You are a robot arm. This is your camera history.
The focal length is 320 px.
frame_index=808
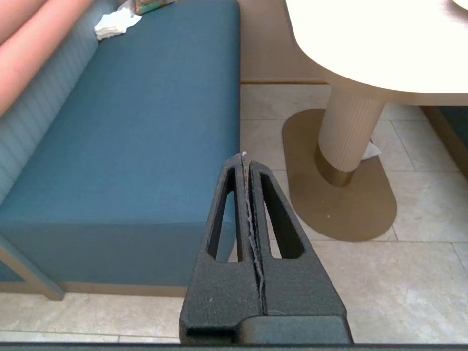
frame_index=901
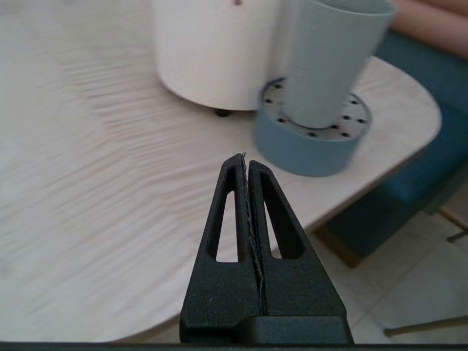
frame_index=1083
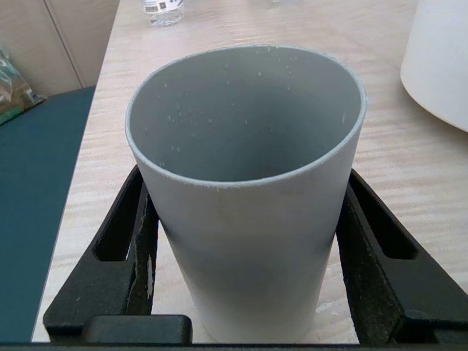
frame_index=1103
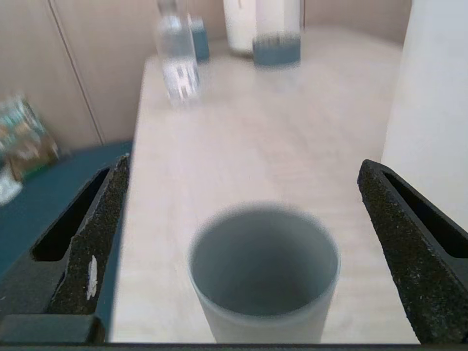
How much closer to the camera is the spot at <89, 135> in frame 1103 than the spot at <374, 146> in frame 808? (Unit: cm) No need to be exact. 19 centimeters
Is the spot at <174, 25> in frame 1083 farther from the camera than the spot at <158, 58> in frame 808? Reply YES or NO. NO
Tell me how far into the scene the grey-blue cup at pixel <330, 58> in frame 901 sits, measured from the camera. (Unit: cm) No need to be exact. Around 27 centimeters
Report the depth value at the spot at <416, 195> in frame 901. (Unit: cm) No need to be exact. Around 79 centimeters
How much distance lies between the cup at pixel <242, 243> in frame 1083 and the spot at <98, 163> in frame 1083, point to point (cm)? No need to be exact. Around 21 centimeters
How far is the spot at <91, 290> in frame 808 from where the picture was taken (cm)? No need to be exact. Around 89 centimeters
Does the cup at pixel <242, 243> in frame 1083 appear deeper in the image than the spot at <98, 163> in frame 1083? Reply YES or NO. NO
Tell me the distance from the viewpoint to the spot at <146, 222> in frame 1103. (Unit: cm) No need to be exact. Around 35 centimeters
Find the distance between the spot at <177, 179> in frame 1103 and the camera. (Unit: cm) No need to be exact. Around 42 centimeters
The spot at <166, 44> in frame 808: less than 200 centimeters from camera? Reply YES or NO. YES
